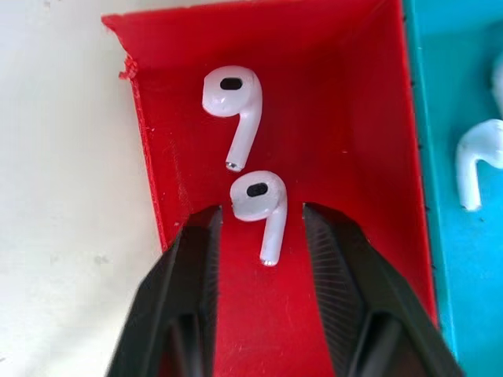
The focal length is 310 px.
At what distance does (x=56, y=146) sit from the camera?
0.383 feet

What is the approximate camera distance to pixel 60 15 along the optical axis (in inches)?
4.45

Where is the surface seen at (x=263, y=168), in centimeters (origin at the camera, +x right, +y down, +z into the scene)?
(0.7, -0.8, 11.7)

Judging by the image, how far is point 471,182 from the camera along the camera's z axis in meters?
0.116

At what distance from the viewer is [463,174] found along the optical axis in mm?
117

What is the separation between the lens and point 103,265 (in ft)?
0.400

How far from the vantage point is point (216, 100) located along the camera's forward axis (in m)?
0.104

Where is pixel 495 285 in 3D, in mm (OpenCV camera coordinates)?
(105, 41, 128)

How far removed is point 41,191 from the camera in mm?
118

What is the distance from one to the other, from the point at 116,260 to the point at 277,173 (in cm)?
7.2

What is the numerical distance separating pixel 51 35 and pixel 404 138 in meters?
0.128

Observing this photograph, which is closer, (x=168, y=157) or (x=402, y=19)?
(x=402, y=19)

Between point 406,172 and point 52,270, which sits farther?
point 52,270

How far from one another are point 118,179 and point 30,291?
58 millimetres

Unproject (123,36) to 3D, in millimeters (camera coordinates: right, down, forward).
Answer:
(-33, -41, 84)

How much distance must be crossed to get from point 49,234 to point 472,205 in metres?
0.164

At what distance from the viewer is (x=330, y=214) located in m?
0.084

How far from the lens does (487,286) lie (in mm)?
128

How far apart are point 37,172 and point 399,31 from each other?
13.2cm

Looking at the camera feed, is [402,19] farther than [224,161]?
No

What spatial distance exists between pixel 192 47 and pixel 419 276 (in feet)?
0.322
